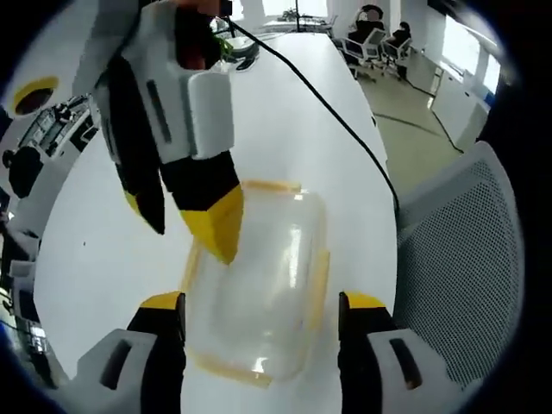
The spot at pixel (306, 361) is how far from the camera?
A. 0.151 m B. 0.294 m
A
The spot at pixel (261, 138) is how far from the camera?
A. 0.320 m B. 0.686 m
A
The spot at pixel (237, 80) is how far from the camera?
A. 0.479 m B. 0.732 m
A
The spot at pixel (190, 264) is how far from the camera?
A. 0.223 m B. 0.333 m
A
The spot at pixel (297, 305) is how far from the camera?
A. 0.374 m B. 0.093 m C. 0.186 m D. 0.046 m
C
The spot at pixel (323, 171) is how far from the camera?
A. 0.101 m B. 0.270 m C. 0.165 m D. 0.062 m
B
